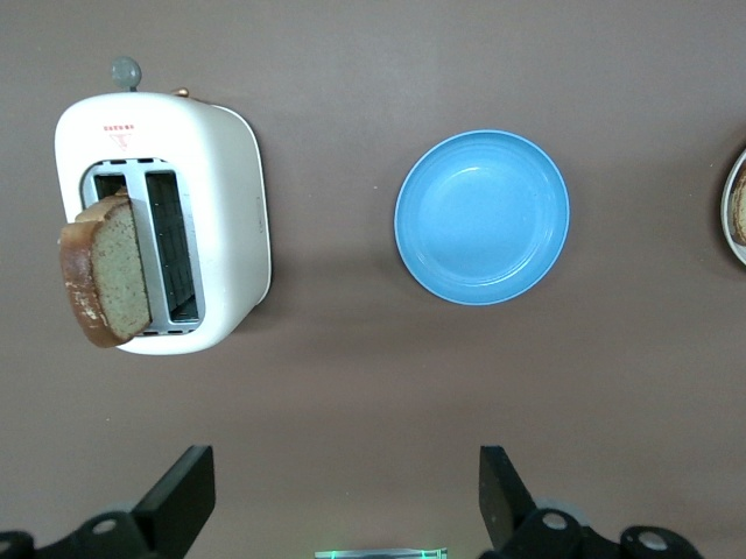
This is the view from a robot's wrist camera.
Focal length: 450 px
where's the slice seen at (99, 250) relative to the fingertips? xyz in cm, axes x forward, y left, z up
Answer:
(15.3, 18.6, 8.6)
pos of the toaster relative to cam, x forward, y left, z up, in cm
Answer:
(35.6, 15.4, 10.3)
